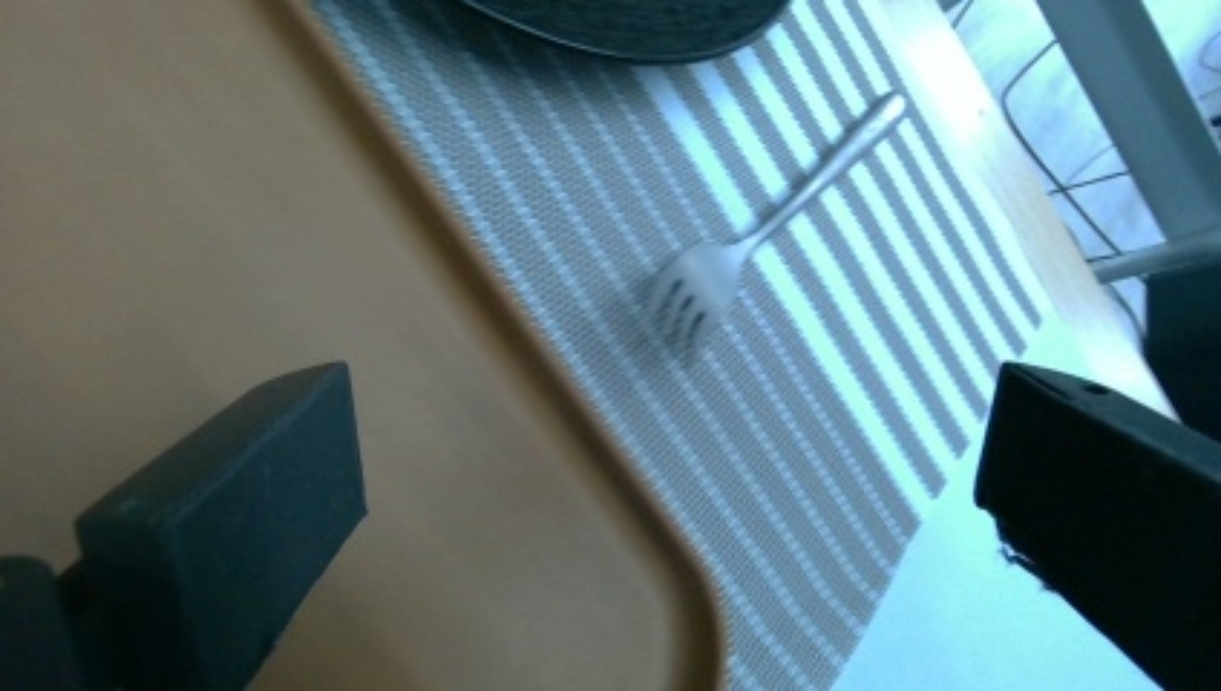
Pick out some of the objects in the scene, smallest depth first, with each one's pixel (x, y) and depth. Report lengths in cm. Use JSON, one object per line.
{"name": "brown tray", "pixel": [200, 205], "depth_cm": 12.6}
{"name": "silver fork", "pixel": [698, 289], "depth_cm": 18.7}
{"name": "striped gray placemat", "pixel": [804, 444], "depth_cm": 19.8}

